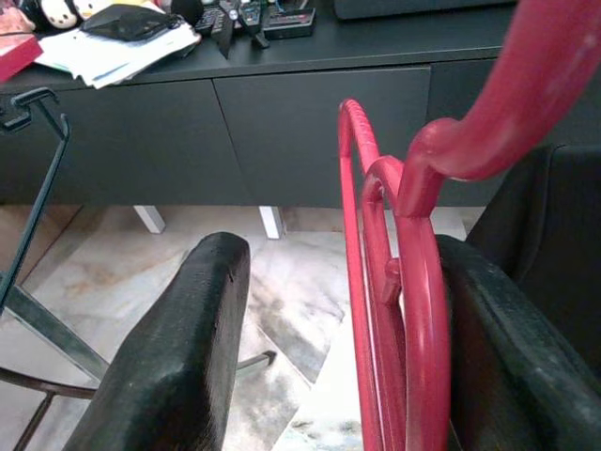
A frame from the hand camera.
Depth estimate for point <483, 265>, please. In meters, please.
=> Depth: 0.075 m.
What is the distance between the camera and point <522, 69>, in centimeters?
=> It's roughly 5.0 cm from the lens.
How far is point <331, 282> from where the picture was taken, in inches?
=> Close to 39.6 in.
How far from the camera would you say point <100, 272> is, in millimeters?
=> The camera is 1146 mm from point <100, 272>.
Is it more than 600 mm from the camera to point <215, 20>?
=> yes
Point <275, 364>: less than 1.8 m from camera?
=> yes
